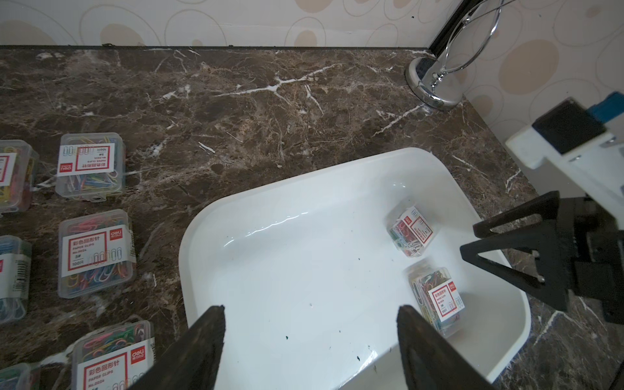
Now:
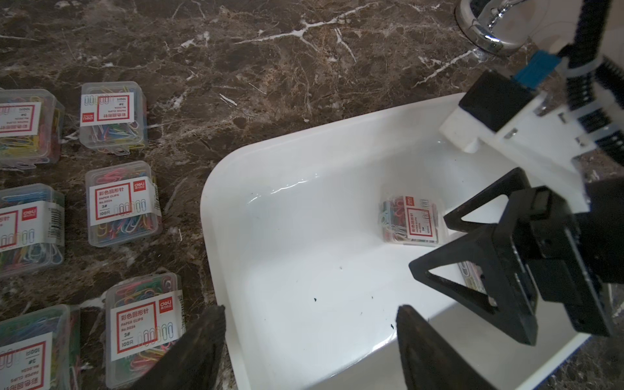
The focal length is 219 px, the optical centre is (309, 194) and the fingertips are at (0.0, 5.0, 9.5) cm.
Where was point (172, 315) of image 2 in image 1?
[144, 365]
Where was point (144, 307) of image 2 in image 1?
[114, 359]
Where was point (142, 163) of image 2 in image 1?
[119, 211]
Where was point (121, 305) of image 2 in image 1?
[89, 359]
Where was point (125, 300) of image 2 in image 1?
[94, 353]
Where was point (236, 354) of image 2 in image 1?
out of view
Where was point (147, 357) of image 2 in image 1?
out of view
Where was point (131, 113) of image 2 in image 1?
[111, 163]
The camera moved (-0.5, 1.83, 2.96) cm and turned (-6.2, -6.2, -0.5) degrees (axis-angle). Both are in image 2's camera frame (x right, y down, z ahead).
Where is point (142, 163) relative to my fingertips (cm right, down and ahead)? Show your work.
In image 1: (119, 211)
Lens distortion: small, but non-square pixels can throw off triangulation
Depth by eye ≈ 21.7 cm
Right of the camera ≈ -16.6 cm
Down from the camera ≈ -2.8 cm
Offset = (right, down, depth) - fingertips = (-16.6, -2.8, 21.7) - (0.0, 5.0, 9.5) = (-16.6, -7.8, 12.2) cm
Between the fingers? no
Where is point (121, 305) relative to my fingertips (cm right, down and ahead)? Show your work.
In image 1: (89, 359)
Lens distortion: small
Corrected for the turn = (89, 359) rotated by (6.2, 6.2, 0.5) degrees = (143, 311)
Disparity in x = 143 - 121 = 22 px
Pixels from centre = 143 - 309 = -166 px
Depth = (focal length × move right - pixels from centre × move ahead) / disparity = (219 × (-0.5) - (-166) × 2.96) / 22 = (-109.5 - (-491.36)) / 22 = 381.86 / 22 = 17.4 cm
Right of the camera ≈ -15.0 cm
Down from the camera ≈ 8.3 cm
Offset = (right, down, depth) - fingertips = (-15.0, 8.3, 17.4) - (0.0, 5.0, 9.5) = (-15.0, 3.3, 7.9) cm
Between the fingers? no
